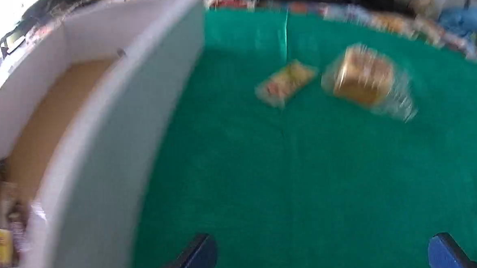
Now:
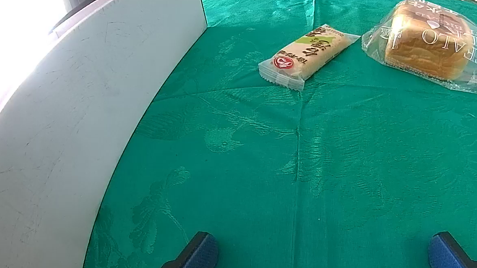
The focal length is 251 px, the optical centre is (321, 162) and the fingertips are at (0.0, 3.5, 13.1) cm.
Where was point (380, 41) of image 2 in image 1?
[331, 81]
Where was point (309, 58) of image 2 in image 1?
[287, 88]
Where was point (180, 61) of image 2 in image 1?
[188, 79]
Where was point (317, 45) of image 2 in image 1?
[292, 79]
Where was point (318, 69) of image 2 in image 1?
[293, 96]
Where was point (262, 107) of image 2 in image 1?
[253, 126]
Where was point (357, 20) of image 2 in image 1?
[318, 55]
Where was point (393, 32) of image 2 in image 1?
[339, 76]
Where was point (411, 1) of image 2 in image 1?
[356, 47]
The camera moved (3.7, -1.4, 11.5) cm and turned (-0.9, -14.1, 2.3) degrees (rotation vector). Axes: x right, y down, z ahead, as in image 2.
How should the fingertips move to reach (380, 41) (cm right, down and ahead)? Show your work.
In image 1: (331, 81)
Lens distortion: too large to triangulate
Estimated depth ≈ 18.7 cm
Right of the camera ≈ 4.9 cm
Down from the camera ≈ -10.1 cm
From the fingertips = (right, down, depth) - fingertips = (4.9, -10.1, 18.7) - (0.0, 3.5, 13.1) = (4.9, -13.6, 5.6) cm
Between the fingers? no
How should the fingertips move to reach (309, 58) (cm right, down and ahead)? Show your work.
In image 1: (287, 88)
Lens distortion: small
Corrected for the turn = (287, 88) rotated by (0.9, 14.1, -2.3) degrees = (346, 84)
Parallax in x = 346 - 309 = 37 px
Pixels from centre = 346 - 321 = 25 px
Depth = (focal length * move right - pixels from centre * move ahead) / parallax = (251 * 3.7 - 25 * 11.5) / 37 = (928.7 - 287.5) / 37 = 641.2 / 37 = 17.3 cm
Right of the camera ≈ -0.9 cm
Down from the camera ≈ -7.7 cm
From the fingertips = (right, down, depth) - fingertips = (-0.9, -7.7, 17.3) - (0.0, 3.5, 13.1) = (-0.9, -11.2, 4.2) cm
Between the fingers? no
